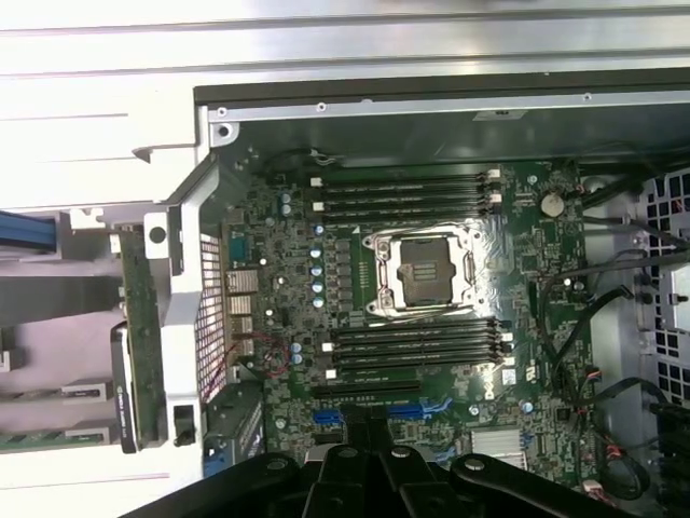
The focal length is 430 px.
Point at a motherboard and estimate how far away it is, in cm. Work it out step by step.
Pixel: (382, 285)
Edge pixels: (228, 333), (535, 324)
Apparent size = sqrt((535 - 228)^2 + (333 - 324)^2) = 307 px
Actual size ≈ 25.8 cm
Depth = focal length * actual size / apparent size = 430 * 25.8 / 307 = 36.1 cm
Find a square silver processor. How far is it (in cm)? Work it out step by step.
Pixel: (425, 264)
Edge pixels: (378, 274), (474, 266)
Apparent size = sqrt((474 - 378)^2 + (274 - 266)^2) = 96 px
Actual size ≈ 8.3 cm
Depth = focal length * actual size / apparent size = 430 * 8.3 / 96 = 37.2 cm
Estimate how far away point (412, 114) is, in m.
0.220
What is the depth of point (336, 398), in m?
0.359
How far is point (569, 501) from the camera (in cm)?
8.5
